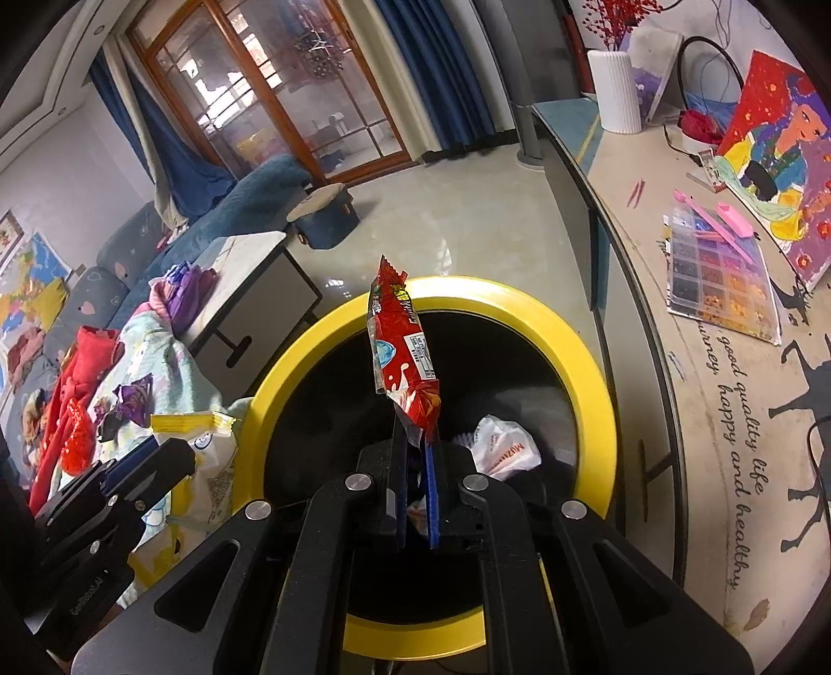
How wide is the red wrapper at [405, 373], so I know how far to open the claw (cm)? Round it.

The red wrapper at [405, 373]: about 2 cm.

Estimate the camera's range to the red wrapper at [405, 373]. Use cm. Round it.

Depth: 12 cm.

